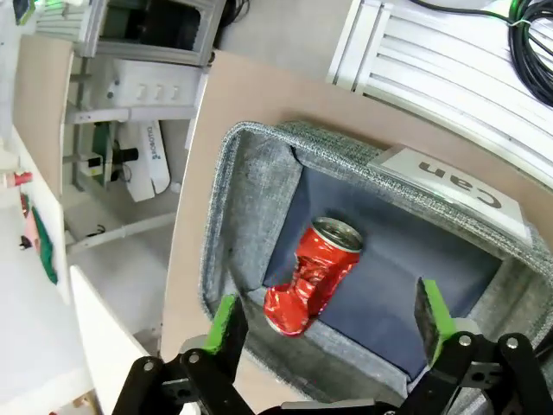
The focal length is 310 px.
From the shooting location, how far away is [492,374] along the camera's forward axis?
0.272 ft

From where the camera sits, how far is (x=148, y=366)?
0.324ft

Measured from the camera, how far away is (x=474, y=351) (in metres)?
0.09

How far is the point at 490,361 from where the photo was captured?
0.274ft

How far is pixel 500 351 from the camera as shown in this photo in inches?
3.25

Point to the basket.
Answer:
(246,225)

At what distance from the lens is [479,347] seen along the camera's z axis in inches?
3.56

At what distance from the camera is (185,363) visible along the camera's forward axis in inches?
3.85

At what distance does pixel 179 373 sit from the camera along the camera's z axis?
9.8 centimetres
